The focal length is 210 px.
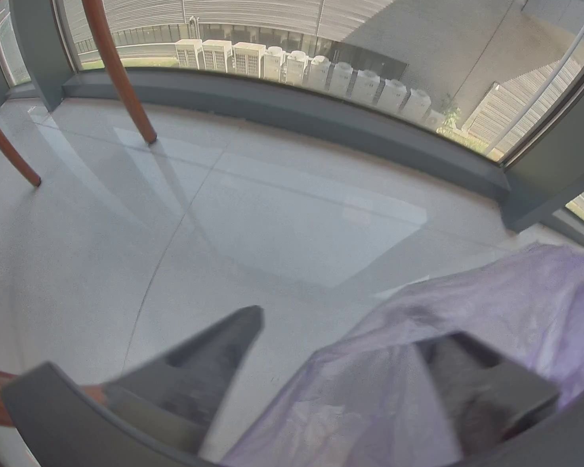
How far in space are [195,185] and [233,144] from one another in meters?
0.105

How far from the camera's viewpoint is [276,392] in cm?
21.5

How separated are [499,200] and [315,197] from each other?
1.534 feet

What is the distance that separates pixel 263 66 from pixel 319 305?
0.470m

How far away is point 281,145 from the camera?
1.188 feet

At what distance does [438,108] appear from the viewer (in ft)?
1.026

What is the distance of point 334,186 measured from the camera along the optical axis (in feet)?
1.102

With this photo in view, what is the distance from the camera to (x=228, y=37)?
322 millimetres

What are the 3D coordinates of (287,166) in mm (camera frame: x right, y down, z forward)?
(-9, -115, 344)

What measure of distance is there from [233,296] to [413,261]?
0.269 meters

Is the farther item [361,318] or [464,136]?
[464,136]

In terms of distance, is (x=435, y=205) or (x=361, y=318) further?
(x=435, y=205)

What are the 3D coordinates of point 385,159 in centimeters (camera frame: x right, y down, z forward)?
(18.9, -14.9, 37.3)

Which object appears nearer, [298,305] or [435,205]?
[298,305]

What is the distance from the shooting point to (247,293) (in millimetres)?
262

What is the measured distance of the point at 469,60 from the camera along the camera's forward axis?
0.672 feet

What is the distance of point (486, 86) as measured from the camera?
0.226 meters

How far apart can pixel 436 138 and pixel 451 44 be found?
0.666ft

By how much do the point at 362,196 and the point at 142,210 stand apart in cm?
36.1

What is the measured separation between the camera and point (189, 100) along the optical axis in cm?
36.8

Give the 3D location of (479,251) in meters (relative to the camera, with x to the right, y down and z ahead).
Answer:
(0.368, 0.048, 0.307)
